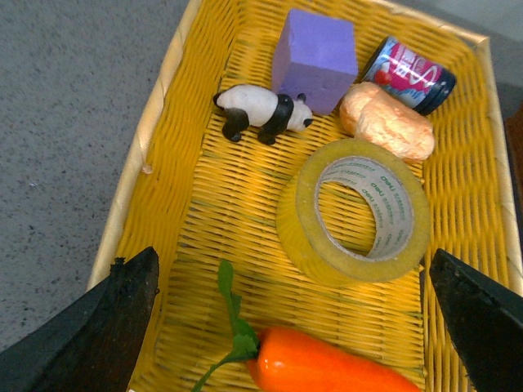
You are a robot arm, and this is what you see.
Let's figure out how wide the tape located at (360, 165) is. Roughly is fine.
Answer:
12 centimeters
